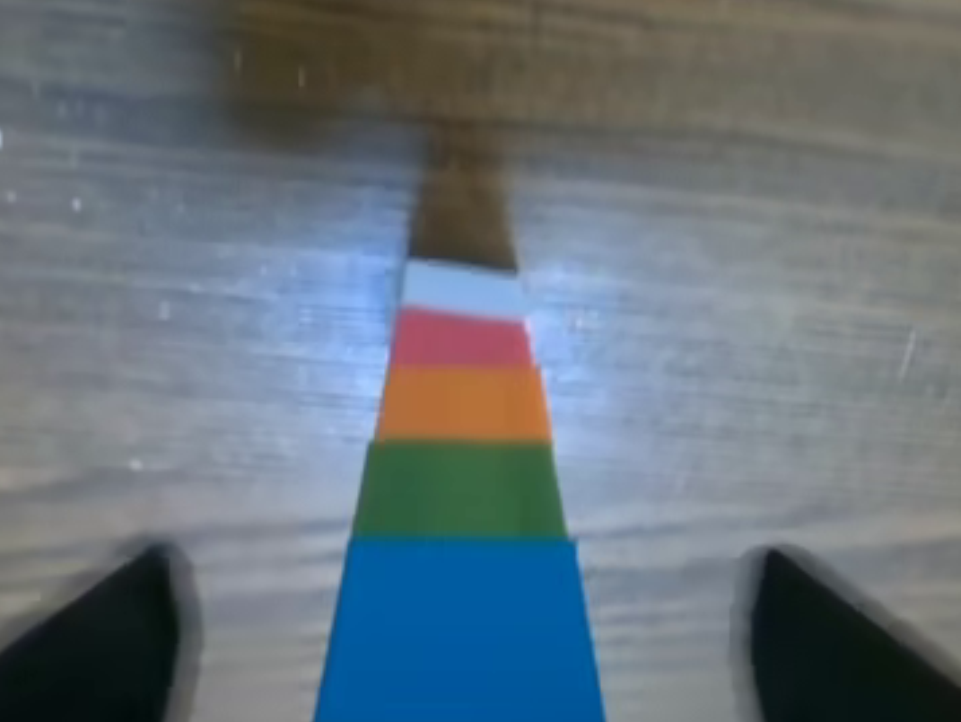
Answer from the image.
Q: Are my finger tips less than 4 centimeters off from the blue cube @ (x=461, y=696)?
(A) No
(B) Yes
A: B
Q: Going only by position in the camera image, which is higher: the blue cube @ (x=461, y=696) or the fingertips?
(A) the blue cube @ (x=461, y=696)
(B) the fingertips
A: B
